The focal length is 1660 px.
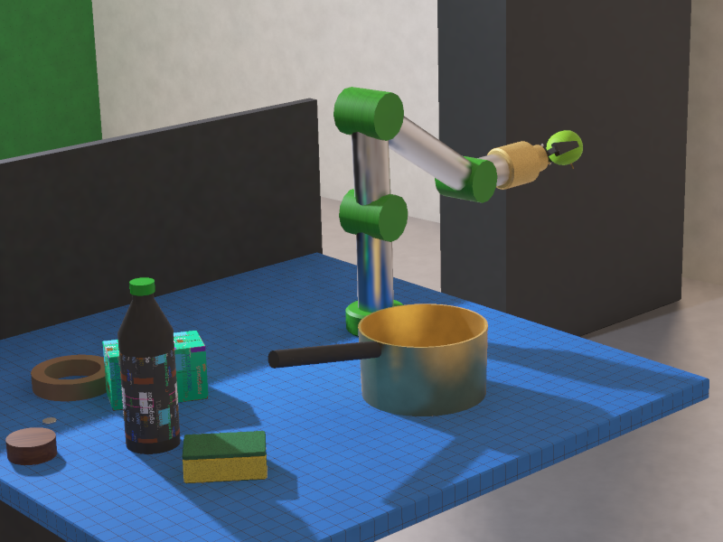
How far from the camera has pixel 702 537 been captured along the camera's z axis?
10.346 feet

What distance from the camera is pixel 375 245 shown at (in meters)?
2.37

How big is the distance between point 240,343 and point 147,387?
40.2 centimetres

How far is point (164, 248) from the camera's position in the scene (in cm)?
259.6

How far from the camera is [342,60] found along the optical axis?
536.1cm

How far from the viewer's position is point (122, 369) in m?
2.01

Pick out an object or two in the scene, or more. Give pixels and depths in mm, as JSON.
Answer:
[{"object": "sponge", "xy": [224, 457], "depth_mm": 1936}, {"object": "pot", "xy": [408, 368], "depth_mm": 2100}]

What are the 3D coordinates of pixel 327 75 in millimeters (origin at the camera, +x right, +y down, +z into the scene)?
(-111, -641, 5426)

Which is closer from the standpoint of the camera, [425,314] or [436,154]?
[425,314]

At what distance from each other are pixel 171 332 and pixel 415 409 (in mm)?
335

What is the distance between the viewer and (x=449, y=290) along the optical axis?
13.605ft

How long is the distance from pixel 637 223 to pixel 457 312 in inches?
83.88

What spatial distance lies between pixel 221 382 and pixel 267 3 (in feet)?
11.32

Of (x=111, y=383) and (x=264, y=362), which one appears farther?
(x=264, y=362)

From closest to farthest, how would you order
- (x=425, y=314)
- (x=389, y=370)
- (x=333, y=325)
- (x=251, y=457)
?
(x=251, y=457) < (x=389, y=370) < (x=425, y=314) < (x=333, y=325)

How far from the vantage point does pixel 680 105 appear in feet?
14.06

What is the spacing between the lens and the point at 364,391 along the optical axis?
2.17 m

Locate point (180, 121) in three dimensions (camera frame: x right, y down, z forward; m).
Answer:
(-0.656, -0.541, 5.993)
